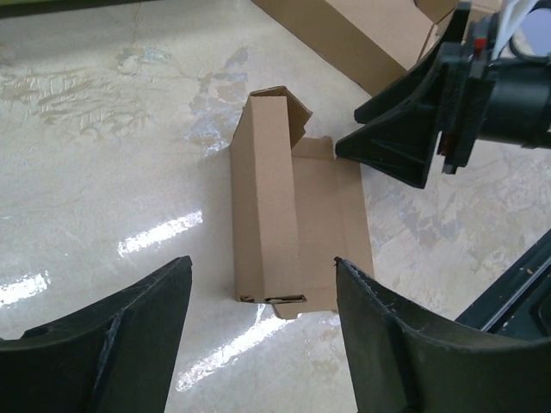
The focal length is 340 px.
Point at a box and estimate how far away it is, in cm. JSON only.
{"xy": [308, 224], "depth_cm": 30.3}
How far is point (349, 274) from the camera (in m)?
0.120
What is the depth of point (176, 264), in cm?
13.0
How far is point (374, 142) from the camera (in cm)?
26.5
